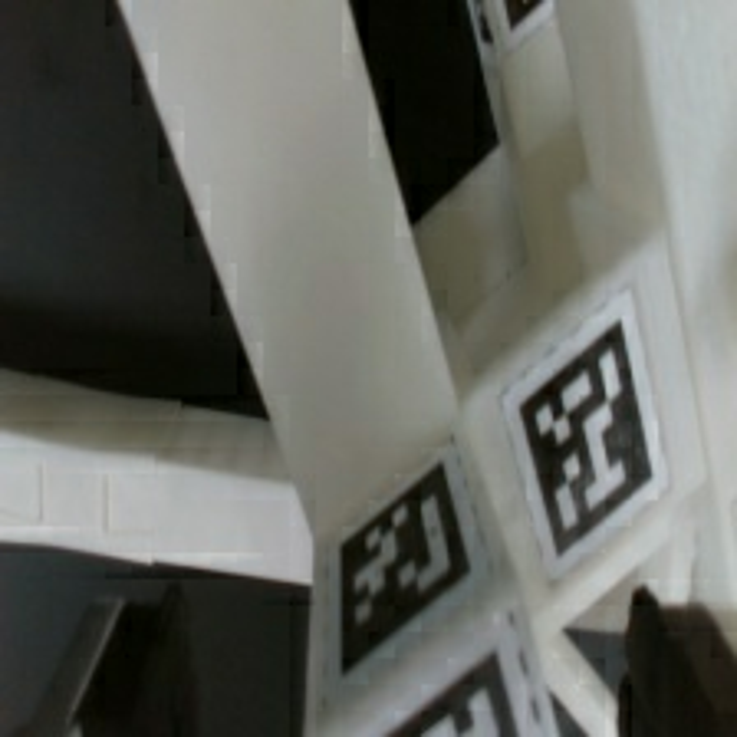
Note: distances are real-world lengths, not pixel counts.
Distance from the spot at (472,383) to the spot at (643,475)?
3.2 cm
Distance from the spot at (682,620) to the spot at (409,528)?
3.8 cm
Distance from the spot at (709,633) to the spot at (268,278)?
6.9 cm
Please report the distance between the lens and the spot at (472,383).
8.9 cm
